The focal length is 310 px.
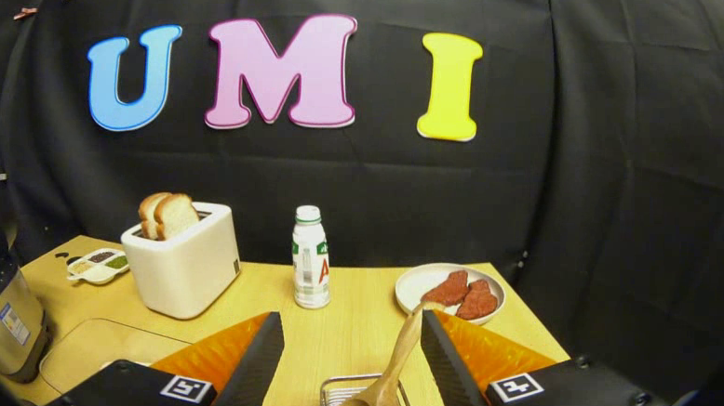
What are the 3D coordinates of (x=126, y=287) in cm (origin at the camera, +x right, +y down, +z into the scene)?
(-48.0, 21.2, 45.0)

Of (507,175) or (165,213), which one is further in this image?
(507,175)

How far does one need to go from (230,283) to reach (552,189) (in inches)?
34.96

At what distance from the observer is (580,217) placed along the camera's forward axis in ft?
2.271

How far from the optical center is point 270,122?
648 mm

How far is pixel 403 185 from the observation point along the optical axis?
0.721 metres

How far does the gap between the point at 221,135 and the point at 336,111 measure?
28.5 centimetres

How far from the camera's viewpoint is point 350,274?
2.002 feet

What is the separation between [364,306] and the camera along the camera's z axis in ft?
1.639

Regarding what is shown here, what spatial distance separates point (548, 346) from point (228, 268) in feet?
1.909

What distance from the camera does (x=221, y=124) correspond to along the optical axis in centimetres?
63.7

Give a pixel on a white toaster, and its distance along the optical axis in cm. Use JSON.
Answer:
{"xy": [182, 258], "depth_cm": 38.6}

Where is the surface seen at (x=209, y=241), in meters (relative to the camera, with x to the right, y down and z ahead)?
(-0.260, 0.079, 0.464)

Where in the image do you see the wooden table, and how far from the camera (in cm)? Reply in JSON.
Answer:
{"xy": [333, 342], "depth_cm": 40.3}

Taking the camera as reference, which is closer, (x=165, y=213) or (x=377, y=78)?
(x=165, y=213)

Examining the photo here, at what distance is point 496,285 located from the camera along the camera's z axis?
48.7 cm

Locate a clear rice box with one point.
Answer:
(100, 347)

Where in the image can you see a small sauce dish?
(99,265)

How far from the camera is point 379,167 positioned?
2.307ft

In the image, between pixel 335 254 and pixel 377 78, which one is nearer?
pixel 377 78

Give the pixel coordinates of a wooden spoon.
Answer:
(378,390)

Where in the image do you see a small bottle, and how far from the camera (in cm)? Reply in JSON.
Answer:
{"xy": [311, 256], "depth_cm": 45.7}

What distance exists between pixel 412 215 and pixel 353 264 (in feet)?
0.692
